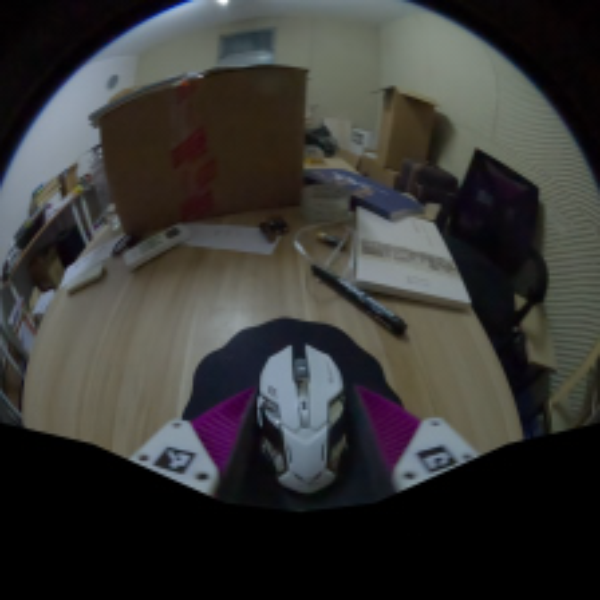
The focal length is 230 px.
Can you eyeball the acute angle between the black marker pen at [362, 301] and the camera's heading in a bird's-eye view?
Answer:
43°
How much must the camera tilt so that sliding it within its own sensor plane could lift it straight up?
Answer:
46°
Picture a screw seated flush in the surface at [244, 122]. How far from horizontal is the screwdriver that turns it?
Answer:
1°
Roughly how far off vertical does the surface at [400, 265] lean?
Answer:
88°
